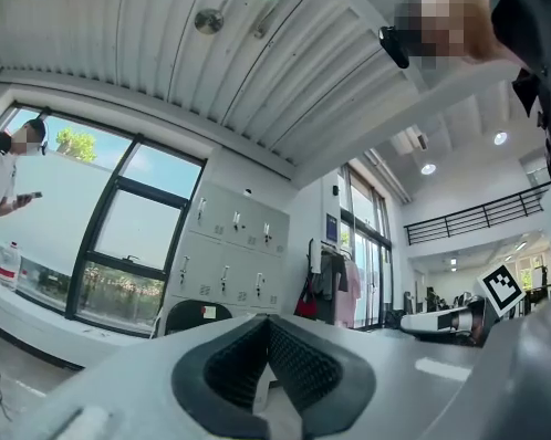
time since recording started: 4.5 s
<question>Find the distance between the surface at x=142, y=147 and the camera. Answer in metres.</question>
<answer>1.69 metres</answer>
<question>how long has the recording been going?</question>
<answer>it's been going for 4.5 seconds.</answer>
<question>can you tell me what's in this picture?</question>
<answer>it's a wide-angle view over a dark textured gripper in a bright, high-ceilinged room with big windows, grey lockers, clothes hanging on a rack and a couple of people partly in view.</answer>
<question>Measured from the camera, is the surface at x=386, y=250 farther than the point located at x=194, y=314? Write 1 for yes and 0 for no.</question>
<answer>1</answer>
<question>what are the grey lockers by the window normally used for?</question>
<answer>storing personal belongings</answer>
